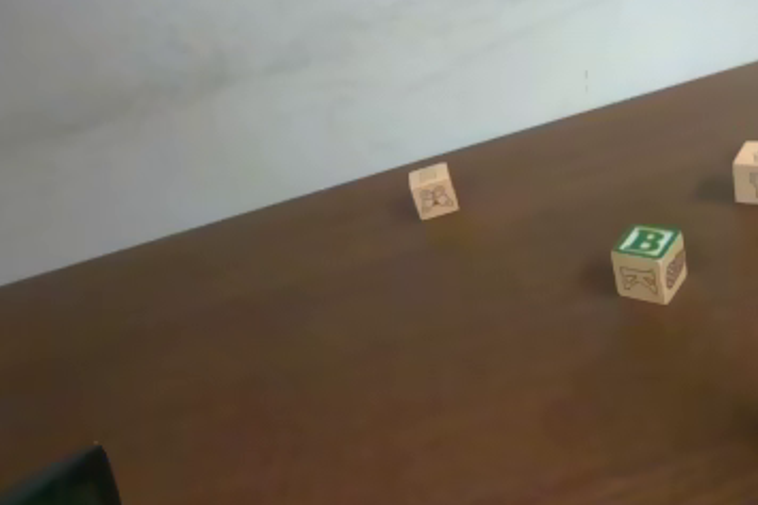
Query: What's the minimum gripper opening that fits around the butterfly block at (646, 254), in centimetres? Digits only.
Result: 3.9
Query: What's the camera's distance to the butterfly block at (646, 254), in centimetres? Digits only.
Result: 37.1
